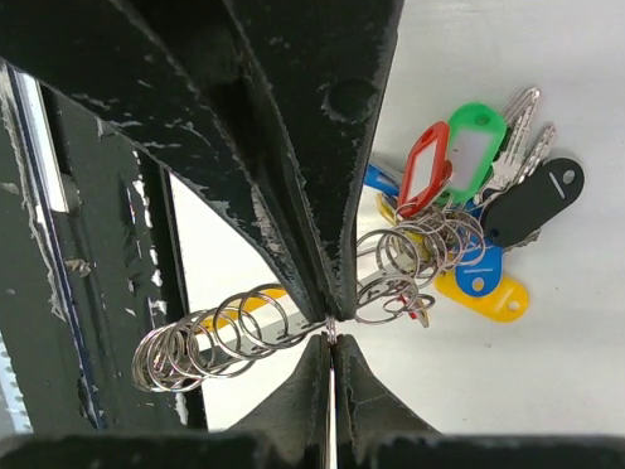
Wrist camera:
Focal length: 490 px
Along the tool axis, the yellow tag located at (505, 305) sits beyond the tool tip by 2.4in.
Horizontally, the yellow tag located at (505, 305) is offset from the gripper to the right.
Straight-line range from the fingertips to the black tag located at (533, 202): 4.6in.
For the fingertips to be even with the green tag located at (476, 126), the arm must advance 3.6in.
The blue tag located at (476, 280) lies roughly 3.9in from the fingertips.
